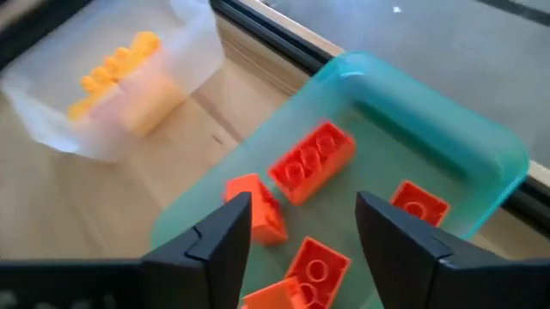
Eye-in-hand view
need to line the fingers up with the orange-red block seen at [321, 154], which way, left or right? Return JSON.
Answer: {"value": "right"}
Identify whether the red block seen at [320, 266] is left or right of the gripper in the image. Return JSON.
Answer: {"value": "right"}
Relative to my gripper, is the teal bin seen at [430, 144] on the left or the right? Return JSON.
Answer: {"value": "right"}
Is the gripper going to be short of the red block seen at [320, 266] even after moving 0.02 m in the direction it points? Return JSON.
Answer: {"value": true}
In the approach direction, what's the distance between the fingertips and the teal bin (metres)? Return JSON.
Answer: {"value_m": 0.097}
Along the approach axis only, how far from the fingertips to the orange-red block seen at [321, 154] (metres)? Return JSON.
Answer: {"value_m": 0.100}
